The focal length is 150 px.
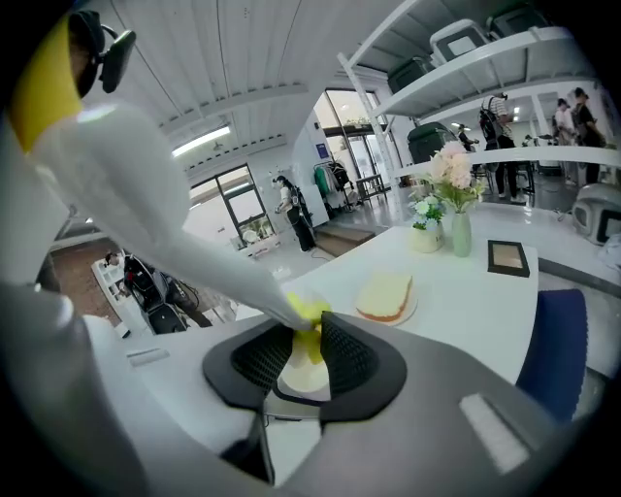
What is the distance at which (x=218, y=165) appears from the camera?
3.102 metres

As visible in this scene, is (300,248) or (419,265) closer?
(419,265)

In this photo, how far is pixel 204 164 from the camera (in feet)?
9.552

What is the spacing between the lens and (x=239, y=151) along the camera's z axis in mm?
3105

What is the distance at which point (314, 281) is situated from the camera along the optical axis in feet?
1.615

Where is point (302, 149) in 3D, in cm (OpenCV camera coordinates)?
(-21.4, -251.8, 352.4)

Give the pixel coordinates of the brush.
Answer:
(164,224)

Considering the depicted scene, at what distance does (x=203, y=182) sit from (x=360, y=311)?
440.2 centimetres

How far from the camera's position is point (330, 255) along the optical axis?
235.2cm

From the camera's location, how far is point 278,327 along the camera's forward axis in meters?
0.084

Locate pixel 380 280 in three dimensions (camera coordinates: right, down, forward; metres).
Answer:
(0.172, 0.088, 0.330)

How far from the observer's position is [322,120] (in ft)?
12.560

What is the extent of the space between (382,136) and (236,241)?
12.617 feet

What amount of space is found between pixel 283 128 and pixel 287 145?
1.814 ft

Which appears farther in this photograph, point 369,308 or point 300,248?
point 300,248

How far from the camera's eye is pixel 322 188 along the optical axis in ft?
11.790

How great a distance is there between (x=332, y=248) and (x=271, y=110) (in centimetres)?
274.7
